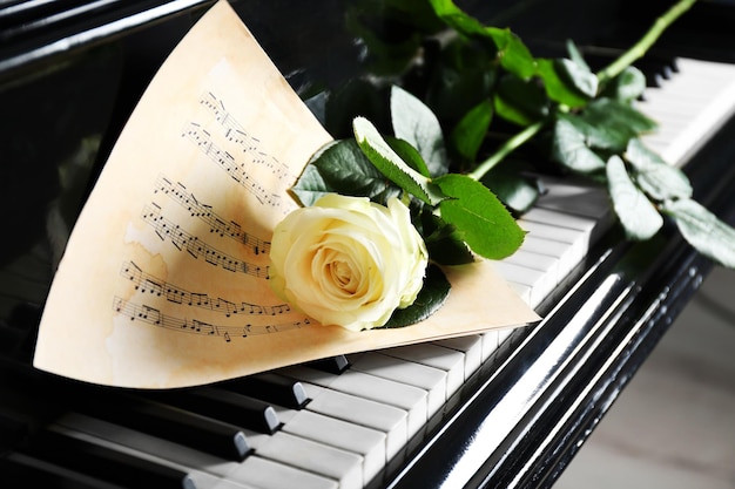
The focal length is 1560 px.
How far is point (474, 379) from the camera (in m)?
0.728
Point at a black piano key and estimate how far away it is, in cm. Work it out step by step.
Location: (172, 425)
Opposite edges: (80, 403), (249, 447)
Size in the image = √((249 − 80)² + (447 − 403)²) = 175 px
Physical size ≈ 7.4 cm
Distance from the camera = focal length × physical size ÷ size in the image = 1560 × 7.4 ÷ 175 = 66.0 cm
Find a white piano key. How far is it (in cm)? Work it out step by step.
Location: (330, 435)
Opposite edges: (245, 430), (384, 450)
Size in the image = √((384 − 245)² + (450 − 430)²) = 140 px
Physical size ≈ 5.9 cm
Distance from the camera = focal length × physical size ÷ size in the image = 1560 × 5.9 ÷ 140 = 65.7 cm
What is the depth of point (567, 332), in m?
0.788
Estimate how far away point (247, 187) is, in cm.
73.9
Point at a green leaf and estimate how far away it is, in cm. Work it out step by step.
Location: (342, 175)
Opposite edges: (302, 174), (399, 190)
Size in the image = √((399 − 302)² + (190 − 174)²) = 98 px
Physical size ≈ 4.8 cm
Distance from the camera = focal length × physical size ÷ size in the image = 1560 × 4.8 ÷ 98 = 76.4 cm
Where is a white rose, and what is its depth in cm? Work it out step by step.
Location: (348, 260)
Opposite edges: (270, 257), (426, 263)
Size in the image = √((426 − 270)² + (263 − 257)²) = 156 px
Physical size ≈ 6.9 cm
Distance from the camera = focal length × physical size ÷ size in the image = 1560 × 6.9 ÷ 156 = 69.0 cm
